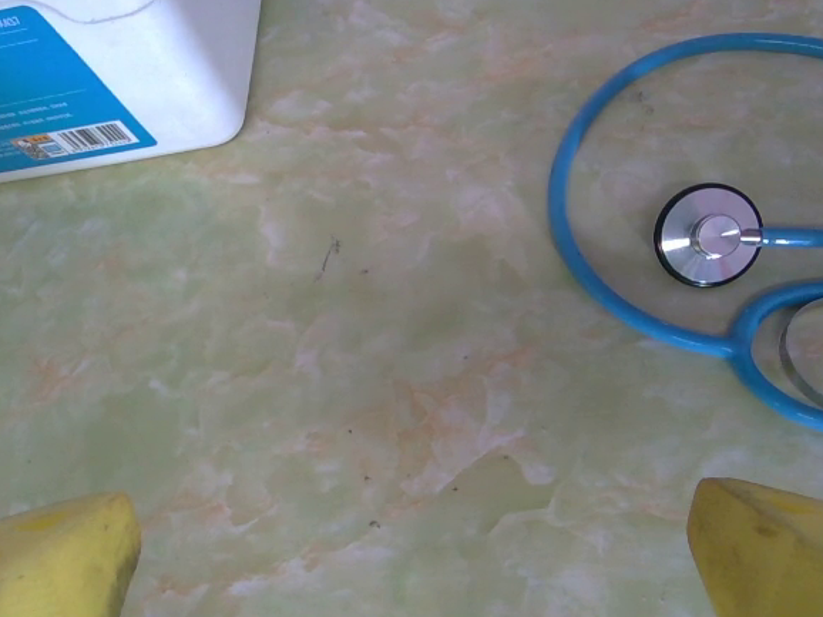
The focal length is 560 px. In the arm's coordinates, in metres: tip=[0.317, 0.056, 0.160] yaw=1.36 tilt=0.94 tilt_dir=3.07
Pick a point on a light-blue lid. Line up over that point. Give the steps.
Light-blue lid: at (70, 53)
Spot straight below the gripper: (483, 557)
Error right in the image ≈ -0.173 m
Error up in the image ≈ 0.223 m
Image right, in the arm's axes = (cos(yaw), sin(yaw)) = (cos(1.36), sin(1.36)) = (0.209, 0.978)
Image up, in the arm's axes = (-sin(yaw), cos(yaw)) = (-0.978, 0.209)
Move = error right * image right + error up * image up = -0.173 * (0.209, 0.978) + 0.223 * (-0.978, 0.209) = (-0.254, -0.123) m
Target = tip + move = (0.317, 0.056) + (-0.254, -0.123) = (0.063, -0.067) m
Distance to move = sqrt((-0.254)^2 + (-0.123)^2) = 0.282 m
Lined up before moving (within 0.02 m)? 0.282 >= 0.02, so no
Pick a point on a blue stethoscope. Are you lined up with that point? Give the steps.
Blue stethoscope: at (711, 238)
Spot straight below the gripper: (483, 557)
Error right in the image ≈ 0.110 m
Error up in the image ≈ 0.120 m
Image right, in the arm's axes = (cos(yaw), sin(yaw)) = (cos(1.36), sin(1.36)) = (0.209, 0.978)
Image up, in the arm's axes = (-sin(yaw), cos(yaw)) = (-0.978, 0.209)
Move = error right * image right + error up * image up = 0.110 * (0.209, 0.978) + 0.120 * (-0.978, 0.209) = (-0.094, 0.133) m
Target = tip + move = (0.317, 0.056) + (-0.094, 0.133) = (0.223, 0.189) m
Distance to move = sqrt((-0.094)^2 + 0.133^2) = 0.163 m
Lined up (within 0.02 m)? 0.163 >= 0.02, so no
